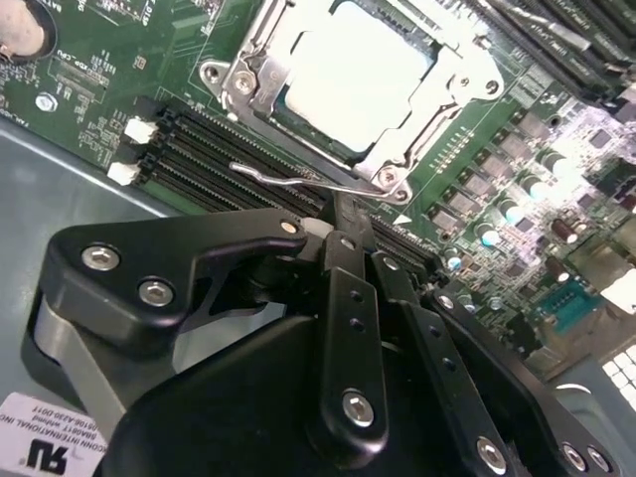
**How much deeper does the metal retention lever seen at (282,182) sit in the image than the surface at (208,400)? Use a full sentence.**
The depth gap between the surface at (208,400) and the farther metal retention lever seen at (282,182) is 11.3 centimetres.

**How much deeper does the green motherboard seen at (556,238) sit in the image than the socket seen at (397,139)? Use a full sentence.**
The depth gap between the socket seen at (397,139) and the farther green motherboard seen at (556,238) is 3.1 centimetres.

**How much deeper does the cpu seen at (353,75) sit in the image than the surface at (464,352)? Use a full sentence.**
The depth gap between the surface at (464,352) and the farther cpu seen at (353,75) is 4.3 centimetres.

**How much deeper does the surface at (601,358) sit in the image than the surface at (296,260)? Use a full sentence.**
The depth gap between the surface at (296,260) and the farther surface at (601,358) is 7.5 centimetres.

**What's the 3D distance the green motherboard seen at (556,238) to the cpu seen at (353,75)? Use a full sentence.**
The vector from the green motherboard seen at (556,238) to the cpu seen at (353,75) has a length of 12.9 centimetres.

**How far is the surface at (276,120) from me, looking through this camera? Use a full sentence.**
The camera is separated from the surface at (276,120) by 15.9 centimetres.

